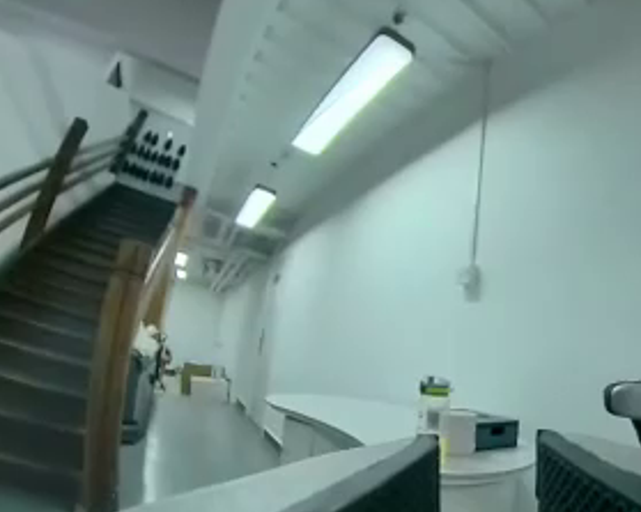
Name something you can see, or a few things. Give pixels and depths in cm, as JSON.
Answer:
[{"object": "cup", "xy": [456, 428], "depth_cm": 68.9}]

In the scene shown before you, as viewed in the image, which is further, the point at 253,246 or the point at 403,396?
the point at 253,246

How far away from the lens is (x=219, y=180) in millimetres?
4228

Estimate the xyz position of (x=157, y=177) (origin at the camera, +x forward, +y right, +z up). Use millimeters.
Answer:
(6672, -3017, 1375)

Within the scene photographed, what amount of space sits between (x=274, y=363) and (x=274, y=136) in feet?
7.259

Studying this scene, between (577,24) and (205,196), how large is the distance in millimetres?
4023

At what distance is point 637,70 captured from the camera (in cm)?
78.7

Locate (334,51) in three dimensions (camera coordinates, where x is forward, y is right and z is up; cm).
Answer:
(200.6, 0.6, 122.0)

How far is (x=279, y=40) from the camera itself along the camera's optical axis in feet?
6.729

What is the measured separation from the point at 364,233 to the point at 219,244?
3423mm

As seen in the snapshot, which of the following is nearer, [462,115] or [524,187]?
[524,187]

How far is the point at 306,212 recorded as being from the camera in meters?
4.101

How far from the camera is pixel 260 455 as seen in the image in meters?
3.057

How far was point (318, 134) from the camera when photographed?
2237 mm

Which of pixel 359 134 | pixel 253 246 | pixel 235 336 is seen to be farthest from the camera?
pixel 235 336

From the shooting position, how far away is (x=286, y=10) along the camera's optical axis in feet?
5.956

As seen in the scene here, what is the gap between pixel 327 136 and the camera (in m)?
2.223

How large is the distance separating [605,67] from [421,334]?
4.648 feet
